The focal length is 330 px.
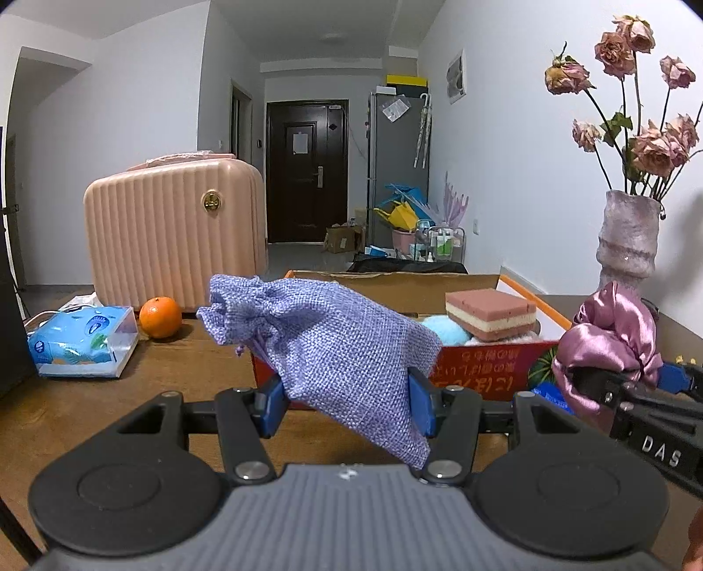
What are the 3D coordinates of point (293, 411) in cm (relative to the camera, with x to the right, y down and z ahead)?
(-5.2, 10.9, 28.9)

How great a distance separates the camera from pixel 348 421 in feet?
0.421

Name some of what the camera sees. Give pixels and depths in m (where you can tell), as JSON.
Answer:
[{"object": "pink-and-cream layered sponge block", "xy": [490, 314], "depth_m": 0.311}, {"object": "pale blue soft ball", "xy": [444, 330]}]

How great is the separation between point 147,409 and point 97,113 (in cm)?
352.9

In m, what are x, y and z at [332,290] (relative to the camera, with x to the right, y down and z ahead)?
(-0.008, -0.001, 0.150)

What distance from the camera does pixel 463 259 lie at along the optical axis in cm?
203.5

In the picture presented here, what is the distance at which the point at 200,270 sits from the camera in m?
0.446

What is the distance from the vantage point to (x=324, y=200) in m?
4.652

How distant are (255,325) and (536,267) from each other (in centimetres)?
131.0

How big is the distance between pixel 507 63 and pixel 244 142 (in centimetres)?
323.8

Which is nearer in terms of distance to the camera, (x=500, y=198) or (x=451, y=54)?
(x=500, y=198)

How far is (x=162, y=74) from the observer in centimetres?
202.6

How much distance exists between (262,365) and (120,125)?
316.6 centimetres

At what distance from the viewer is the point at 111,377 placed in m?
0.306

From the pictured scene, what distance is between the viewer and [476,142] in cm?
170.8

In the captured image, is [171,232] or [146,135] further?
[146,135]

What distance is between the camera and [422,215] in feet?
8.090

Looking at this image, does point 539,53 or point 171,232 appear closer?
point 171,232
